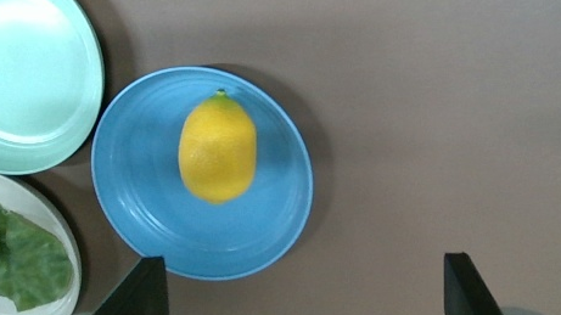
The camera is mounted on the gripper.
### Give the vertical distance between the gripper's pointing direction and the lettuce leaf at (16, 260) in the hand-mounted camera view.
143 millimeters down

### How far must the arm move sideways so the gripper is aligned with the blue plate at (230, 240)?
84 millimeters left

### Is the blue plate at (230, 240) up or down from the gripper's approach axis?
down

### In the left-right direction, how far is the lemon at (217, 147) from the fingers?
78 millimeters left

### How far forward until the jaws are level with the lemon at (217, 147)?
about 193 millimeters

